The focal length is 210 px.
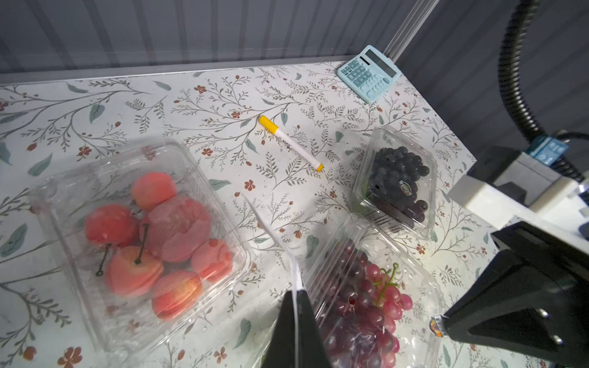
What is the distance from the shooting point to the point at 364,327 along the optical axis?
21.7 cm

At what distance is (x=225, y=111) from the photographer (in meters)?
0.363

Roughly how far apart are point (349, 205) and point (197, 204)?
9.55 inches

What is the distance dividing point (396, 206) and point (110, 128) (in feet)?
1.379

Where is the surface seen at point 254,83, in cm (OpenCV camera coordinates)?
(-8.0, -18.8, 41.6)

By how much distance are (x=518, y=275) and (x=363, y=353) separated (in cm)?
14.8

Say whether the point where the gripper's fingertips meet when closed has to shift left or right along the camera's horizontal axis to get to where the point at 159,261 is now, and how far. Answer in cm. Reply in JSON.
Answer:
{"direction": "left", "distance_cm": 13.3}

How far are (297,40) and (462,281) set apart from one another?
0.582 meters

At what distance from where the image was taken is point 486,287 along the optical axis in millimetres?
164

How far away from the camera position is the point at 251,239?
11.12 inches

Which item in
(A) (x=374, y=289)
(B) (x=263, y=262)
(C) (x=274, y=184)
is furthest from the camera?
(C) (x=274, y=184)

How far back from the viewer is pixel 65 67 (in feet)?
1.055

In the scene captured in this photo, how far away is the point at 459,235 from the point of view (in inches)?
16.23

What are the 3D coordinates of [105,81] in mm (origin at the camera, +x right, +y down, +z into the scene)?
(-289, -146, 316)

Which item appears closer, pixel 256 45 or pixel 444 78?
pixel 256 45

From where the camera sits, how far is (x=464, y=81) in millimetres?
586

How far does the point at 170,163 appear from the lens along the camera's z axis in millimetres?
292

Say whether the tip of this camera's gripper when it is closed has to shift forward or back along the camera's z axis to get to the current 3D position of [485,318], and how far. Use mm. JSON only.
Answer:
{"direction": "forward", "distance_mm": 60}

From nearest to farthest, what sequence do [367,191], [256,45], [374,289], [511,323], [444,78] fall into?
[511,323] < [374,289] < [367,191] < [256,45] < [444,78]

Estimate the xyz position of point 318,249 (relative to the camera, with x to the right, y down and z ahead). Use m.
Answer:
(0.036, 0.092, 0.306)

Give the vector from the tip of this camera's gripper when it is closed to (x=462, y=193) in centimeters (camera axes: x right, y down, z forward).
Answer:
(11.6, -4.4, 4.8)

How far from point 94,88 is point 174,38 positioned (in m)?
0.151

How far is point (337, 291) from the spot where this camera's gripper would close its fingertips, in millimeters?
160

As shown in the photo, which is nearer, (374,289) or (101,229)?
(101,229)

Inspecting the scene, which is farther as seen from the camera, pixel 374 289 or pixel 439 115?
pixel 439 115

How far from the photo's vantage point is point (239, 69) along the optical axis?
42.2cm

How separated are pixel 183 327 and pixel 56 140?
0.882ft
